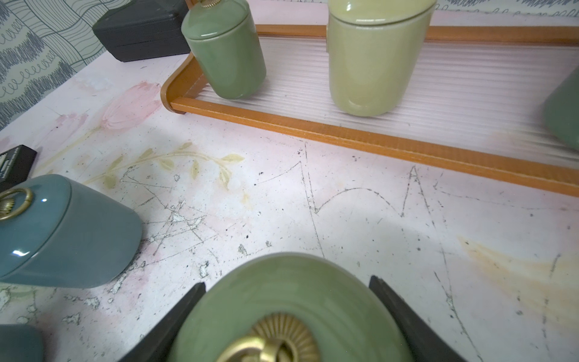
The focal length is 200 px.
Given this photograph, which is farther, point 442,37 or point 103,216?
point 442,37

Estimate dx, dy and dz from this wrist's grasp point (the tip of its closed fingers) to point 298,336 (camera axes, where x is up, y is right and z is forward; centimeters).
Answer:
(1.1, 0.2, -4.1)

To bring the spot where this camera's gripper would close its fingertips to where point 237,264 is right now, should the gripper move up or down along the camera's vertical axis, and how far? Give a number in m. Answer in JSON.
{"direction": "down", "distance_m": 0.021}

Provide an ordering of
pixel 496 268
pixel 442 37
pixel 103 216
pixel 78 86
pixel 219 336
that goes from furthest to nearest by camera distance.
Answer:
1. pixel 78 86
2. pixel 442 37
3. pixel 103 216
4. pixel 496 268
5. pixel 219 336

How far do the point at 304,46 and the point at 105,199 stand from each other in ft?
1.00

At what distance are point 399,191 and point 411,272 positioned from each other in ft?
0.20

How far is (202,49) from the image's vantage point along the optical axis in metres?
0.21

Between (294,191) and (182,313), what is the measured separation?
14.1 cm

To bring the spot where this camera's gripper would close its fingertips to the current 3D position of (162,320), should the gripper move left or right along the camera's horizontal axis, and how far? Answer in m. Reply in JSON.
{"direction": "left", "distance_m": 0.043}

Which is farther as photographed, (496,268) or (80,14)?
(80,14)

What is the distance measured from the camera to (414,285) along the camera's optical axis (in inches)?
5.77

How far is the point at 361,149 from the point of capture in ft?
0.62

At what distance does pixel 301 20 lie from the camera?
359 millimetres

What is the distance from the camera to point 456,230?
0.16m

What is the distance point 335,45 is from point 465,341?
0.714 feet

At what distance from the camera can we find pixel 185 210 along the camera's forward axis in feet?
0.71

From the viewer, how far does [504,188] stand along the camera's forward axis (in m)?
0.17

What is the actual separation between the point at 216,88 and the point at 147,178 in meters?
0.13

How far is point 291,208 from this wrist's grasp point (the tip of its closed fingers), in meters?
0.10

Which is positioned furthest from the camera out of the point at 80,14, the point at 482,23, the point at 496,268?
the point at 80,14

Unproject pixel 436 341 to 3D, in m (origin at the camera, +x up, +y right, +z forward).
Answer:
(-0.044, 0.043, 0.057)

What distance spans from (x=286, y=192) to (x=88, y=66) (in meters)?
0.55

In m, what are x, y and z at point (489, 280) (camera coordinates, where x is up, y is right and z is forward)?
(-0.067, 0.140, 0.140)

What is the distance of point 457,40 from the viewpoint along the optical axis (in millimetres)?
236

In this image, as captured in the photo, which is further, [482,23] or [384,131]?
[482,23]

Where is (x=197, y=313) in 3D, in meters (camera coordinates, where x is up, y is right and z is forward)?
(-0.043, -0.030, 0.069)

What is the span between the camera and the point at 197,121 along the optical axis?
281 millimetres
